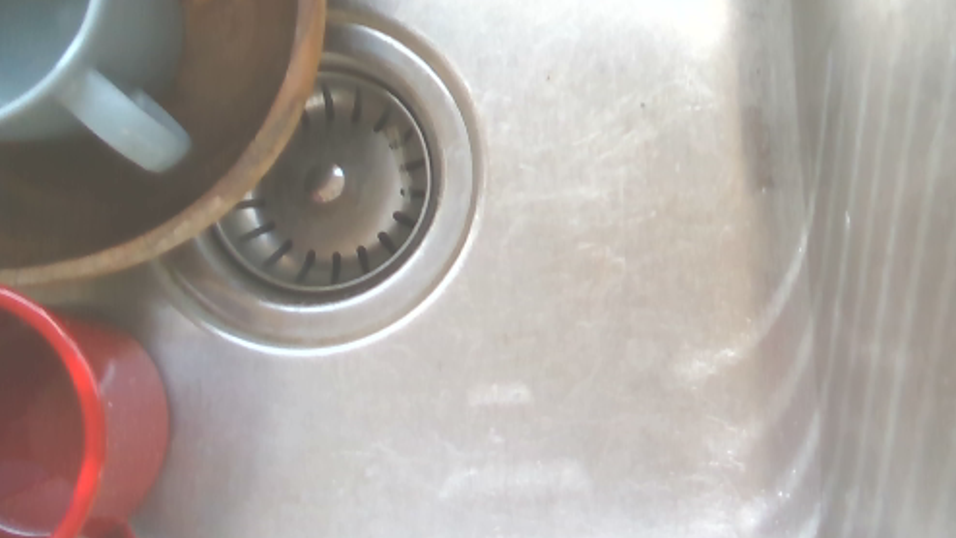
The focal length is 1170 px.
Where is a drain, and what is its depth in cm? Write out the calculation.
Position in the image: (333, 217)
Opposite edges: (282, 286), (403, 107)
Size in the image = sqrt((403 - 282)^2 + (286 - 107)^2) = 216 px
Actual size ≈ 7.4 cm
Depth = focal length * actual size / size in the image = 1170 * 7.4 / 216 = 40.1 cm
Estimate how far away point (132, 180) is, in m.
0.379
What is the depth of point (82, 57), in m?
0.317
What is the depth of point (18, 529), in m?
0.371
